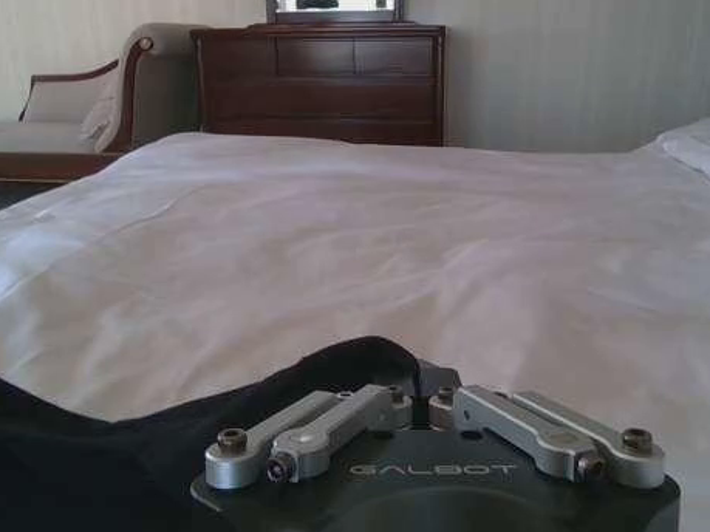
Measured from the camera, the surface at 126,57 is 256.9 centimetres away.
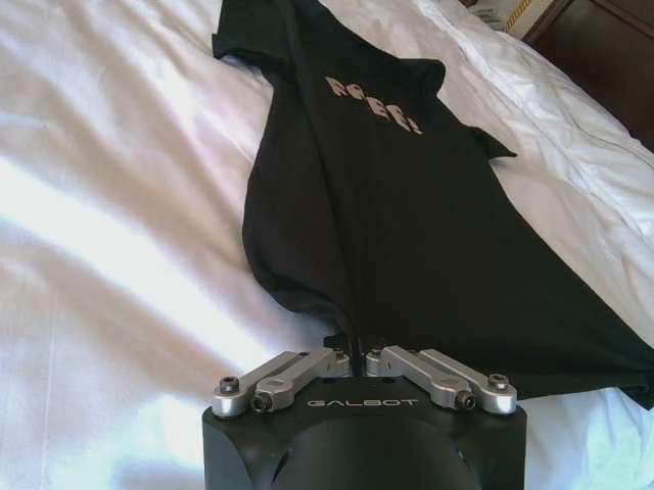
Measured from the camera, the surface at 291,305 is 25.2 centimetres away.
